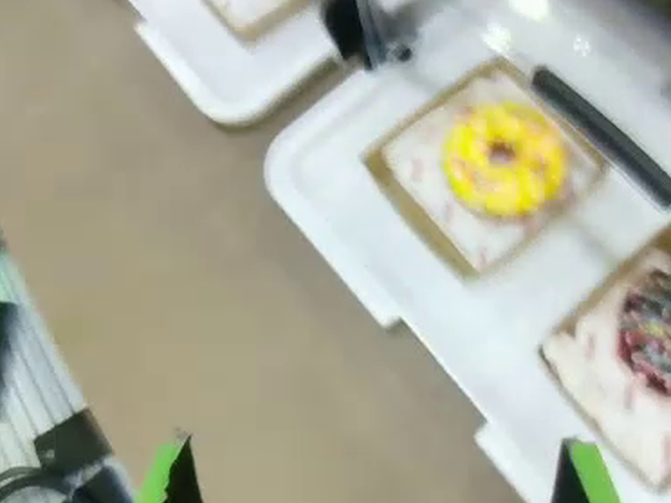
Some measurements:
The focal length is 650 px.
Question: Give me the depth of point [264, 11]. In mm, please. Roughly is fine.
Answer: 603

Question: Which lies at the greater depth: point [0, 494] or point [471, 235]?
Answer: point [0, 494]

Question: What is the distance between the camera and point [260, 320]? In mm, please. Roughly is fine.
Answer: 514

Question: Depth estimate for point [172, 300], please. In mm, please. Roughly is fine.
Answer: 540

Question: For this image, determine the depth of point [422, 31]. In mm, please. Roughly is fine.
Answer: 526

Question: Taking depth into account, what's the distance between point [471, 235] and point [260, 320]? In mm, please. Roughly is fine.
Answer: 177

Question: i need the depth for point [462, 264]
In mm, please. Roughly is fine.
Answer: 479

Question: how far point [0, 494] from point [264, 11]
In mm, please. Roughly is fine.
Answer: 607

